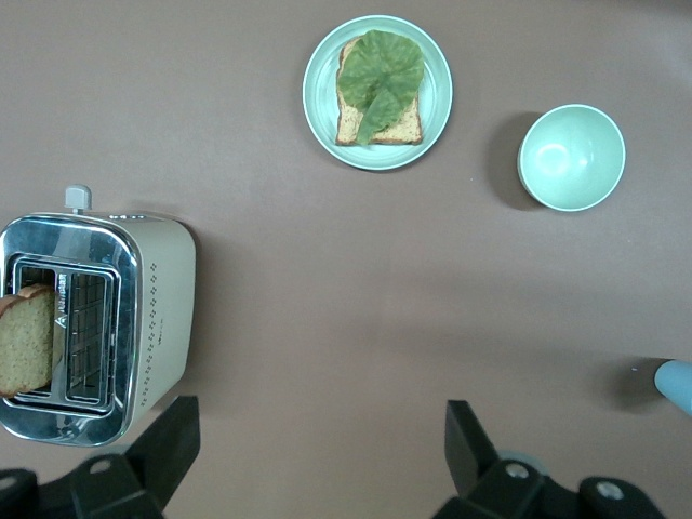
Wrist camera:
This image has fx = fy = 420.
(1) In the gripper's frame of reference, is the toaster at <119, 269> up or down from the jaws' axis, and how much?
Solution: Up: 3.3 cm.
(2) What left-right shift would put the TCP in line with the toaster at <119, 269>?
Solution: Left: 22.7 cm.
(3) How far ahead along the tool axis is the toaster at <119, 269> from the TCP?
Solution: 26.9 cm.
